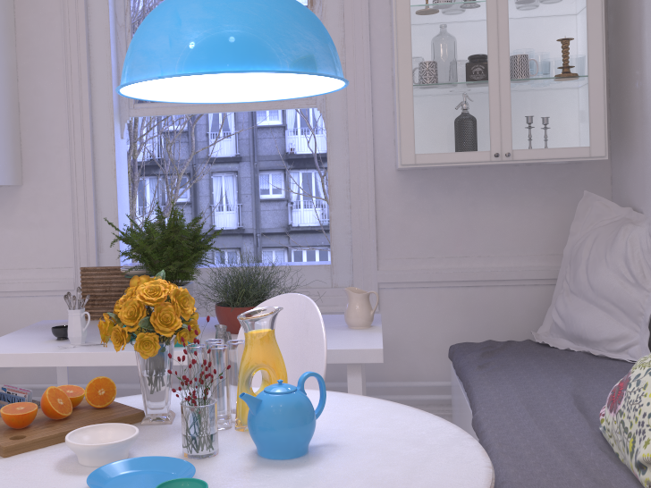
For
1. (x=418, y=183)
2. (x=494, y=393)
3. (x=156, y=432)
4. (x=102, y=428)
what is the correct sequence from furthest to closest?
(x=418, y=183)
(x=494, y=393)
(x=156, y=432)
(x=102, y=428)

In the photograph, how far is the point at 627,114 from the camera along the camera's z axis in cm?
334

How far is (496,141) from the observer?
3.22 meters

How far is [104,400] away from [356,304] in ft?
4.44

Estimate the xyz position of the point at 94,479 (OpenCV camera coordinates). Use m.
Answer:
(-0.42, 0.43, 1.44)

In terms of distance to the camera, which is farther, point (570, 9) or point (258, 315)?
point (570, 9)

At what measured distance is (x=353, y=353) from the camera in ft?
8.84

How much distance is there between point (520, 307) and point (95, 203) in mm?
2055

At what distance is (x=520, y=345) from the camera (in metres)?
3.33

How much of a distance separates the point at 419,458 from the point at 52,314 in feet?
8.84

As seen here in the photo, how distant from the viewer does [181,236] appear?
10.3 feet

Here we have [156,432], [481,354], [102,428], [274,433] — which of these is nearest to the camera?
[274,433]

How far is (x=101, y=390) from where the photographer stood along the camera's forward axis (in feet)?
6.22

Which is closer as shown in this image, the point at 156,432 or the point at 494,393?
the point at 156,432

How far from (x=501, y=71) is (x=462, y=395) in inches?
50.5

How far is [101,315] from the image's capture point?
3.46 m

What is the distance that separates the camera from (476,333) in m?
3.68

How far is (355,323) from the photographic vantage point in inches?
120

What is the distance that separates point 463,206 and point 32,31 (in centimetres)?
220

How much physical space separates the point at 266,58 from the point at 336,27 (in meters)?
2.08

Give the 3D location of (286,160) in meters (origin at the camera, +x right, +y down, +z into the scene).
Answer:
(-0.35, -0.74, 7.02)

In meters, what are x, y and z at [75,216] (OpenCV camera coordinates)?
(-1.20, -0.13, 3.75)

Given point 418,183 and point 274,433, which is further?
point 418,183
